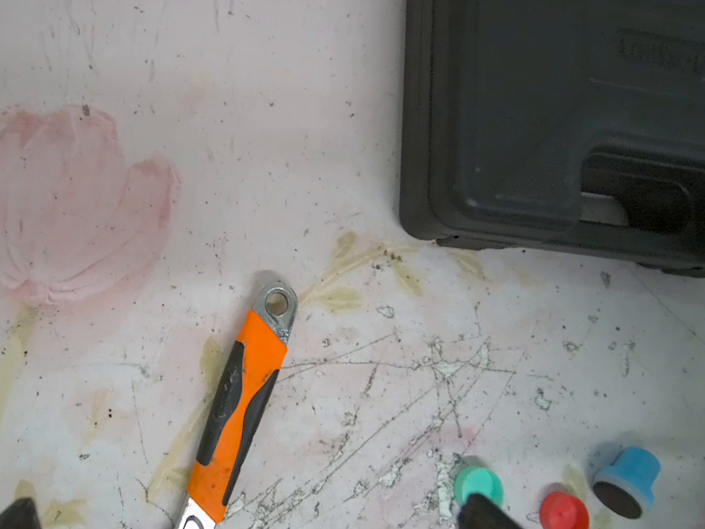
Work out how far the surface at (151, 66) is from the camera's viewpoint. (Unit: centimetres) 23.6 cm
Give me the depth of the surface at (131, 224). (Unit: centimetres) 22.1 cm
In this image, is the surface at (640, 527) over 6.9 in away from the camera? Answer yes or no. yes
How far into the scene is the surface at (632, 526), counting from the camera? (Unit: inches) 12.3 in
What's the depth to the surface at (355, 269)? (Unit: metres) 0.266 m
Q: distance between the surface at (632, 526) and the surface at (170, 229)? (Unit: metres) 0.329 m
